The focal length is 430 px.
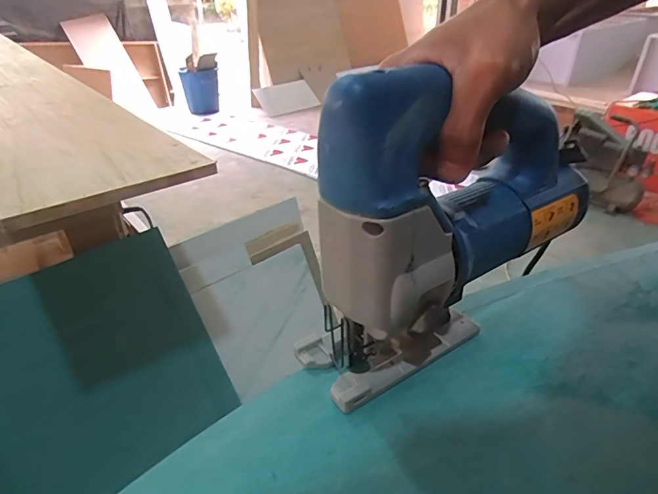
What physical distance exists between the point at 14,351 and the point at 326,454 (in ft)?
2.675

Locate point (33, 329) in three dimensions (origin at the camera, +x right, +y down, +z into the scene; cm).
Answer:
(-57.5, 16.0, 83.9)

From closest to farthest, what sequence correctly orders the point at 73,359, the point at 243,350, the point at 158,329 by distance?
the point at 73,359, the point at 158,329, the point at 243,350

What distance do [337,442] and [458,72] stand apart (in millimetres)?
228

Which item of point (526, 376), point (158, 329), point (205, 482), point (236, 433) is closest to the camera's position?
point (205, 482)

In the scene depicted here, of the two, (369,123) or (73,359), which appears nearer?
(369,123)

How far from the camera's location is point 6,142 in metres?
0.698

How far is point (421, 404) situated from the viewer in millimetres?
289

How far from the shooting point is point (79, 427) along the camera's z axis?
2.734ft

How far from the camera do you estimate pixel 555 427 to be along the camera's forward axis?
0.270 meters

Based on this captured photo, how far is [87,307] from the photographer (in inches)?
35.57

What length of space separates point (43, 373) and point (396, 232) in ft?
2.879

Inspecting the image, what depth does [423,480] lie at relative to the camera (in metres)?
0.243

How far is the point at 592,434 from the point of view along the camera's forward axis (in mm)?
266

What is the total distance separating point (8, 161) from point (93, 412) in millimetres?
508

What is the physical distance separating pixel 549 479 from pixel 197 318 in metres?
0.921

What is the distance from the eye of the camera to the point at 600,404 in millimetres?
286

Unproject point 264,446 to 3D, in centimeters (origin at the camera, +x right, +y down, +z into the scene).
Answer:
(-4.0, 12.2, 26.5)

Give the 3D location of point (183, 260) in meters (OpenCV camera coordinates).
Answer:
(-0.358, 0.033, 1.060)

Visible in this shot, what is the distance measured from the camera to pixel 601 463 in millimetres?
250

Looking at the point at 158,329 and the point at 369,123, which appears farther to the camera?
the point at 158,329

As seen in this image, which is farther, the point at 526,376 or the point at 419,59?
the point at 526,376

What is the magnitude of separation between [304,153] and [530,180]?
2.626 m
